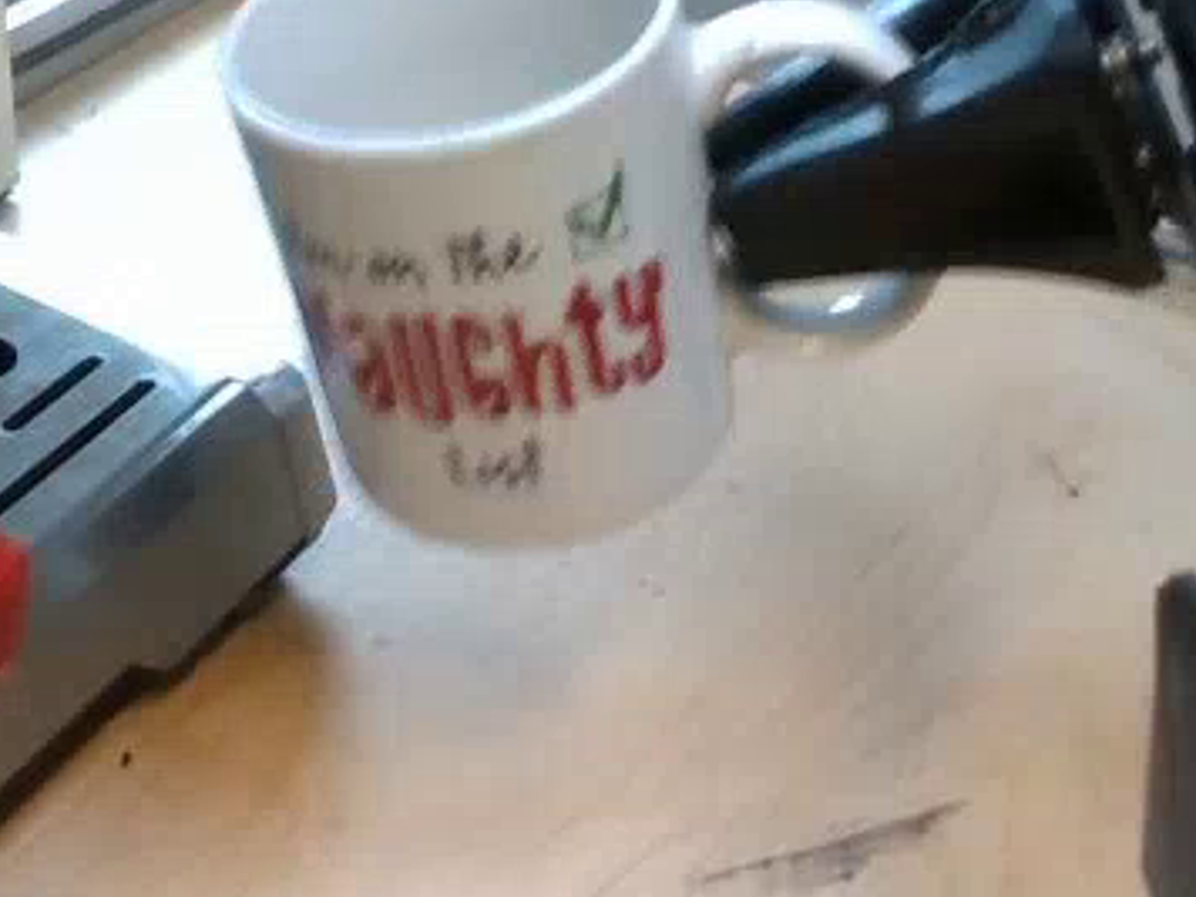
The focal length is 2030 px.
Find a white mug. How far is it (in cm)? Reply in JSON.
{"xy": [475, 89], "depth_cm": 38.7}
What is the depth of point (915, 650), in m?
0.512
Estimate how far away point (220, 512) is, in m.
0.472
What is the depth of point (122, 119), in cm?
69.8
